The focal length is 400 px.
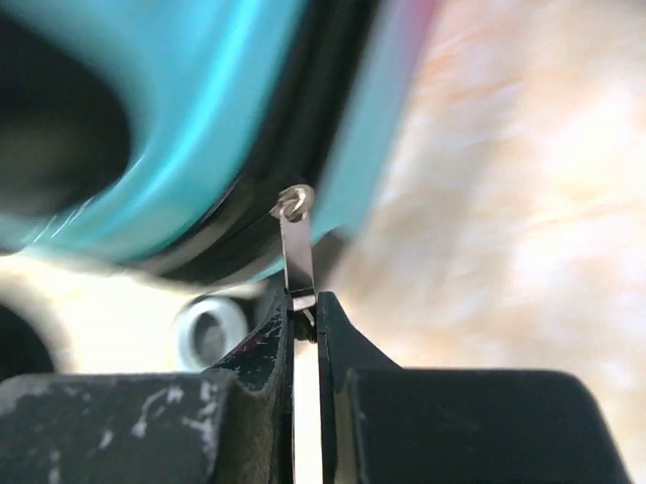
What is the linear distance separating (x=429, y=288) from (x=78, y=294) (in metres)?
0.289

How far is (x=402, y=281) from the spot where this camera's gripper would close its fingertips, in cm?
10.2

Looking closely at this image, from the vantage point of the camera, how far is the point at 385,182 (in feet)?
0.828

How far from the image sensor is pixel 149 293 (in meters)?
0.304

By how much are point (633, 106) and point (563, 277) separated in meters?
0.100

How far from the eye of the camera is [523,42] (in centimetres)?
23.7

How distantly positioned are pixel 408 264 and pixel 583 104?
133 mm

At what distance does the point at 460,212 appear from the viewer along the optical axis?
0.232 meters

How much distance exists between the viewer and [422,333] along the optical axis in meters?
0.227

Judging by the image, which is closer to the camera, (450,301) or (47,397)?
(47,397)

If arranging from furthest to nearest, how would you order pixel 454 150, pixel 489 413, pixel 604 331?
pixel 454 150
pixel 604 331
pixel 489 413

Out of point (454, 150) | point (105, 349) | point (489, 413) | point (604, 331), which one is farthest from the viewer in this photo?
point (105, 349)

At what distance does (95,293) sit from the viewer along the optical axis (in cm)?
32.6

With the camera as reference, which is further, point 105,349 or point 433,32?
point 105,349

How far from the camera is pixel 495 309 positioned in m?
0.216

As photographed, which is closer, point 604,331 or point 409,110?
point 604,331

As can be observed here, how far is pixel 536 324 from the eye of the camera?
20.7cm

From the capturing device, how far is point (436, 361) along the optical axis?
22.2 cm

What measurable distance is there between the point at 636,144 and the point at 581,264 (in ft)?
0.230

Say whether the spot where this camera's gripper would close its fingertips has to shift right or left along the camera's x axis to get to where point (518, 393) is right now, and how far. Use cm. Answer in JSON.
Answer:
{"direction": "right", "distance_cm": 2.0}

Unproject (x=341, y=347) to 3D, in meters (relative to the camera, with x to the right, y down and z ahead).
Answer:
(0.004, 0.024, 0.092)

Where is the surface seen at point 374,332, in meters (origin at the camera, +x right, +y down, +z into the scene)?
(0.031, 0.052, 0.237)

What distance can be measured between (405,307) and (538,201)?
0.312ft

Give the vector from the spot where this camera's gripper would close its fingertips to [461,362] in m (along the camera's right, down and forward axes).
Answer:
(0.080, 0.044, 0.068)

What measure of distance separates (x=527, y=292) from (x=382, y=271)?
8.1 cm

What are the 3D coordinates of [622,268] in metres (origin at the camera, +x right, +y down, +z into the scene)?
(0.152, 0.012, 0.199)

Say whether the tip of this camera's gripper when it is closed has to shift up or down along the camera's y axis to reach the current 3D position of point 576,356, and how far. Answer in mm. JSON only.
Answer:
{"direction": "down", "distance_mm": 36}
